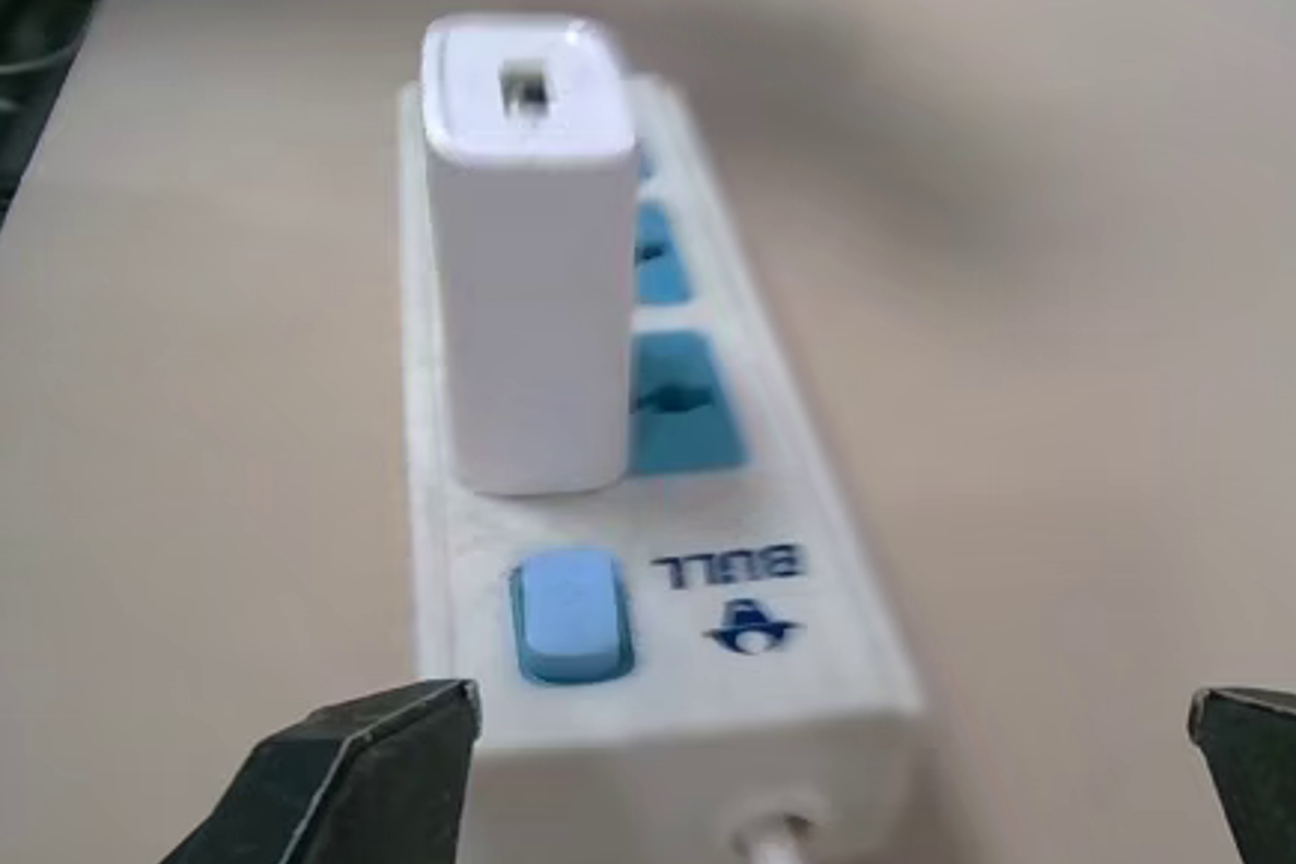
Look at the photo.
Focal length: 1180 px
Planning a pinch grasp on the white charger located at (525, 96): how wide is it? No need to be exact.
Answer: Around 23 mm
Please tell me how long the white charger located at (525, 96) is. No need to be exact.
Answer: Around 61 mm
How far from the camera would you say the power strip is? No need to be exact.
Answer: Around 138 mm
Would you mind estimating how wide the blue switch located at (564, 591) is? No need to be exact.
Answer: Around 13 mm
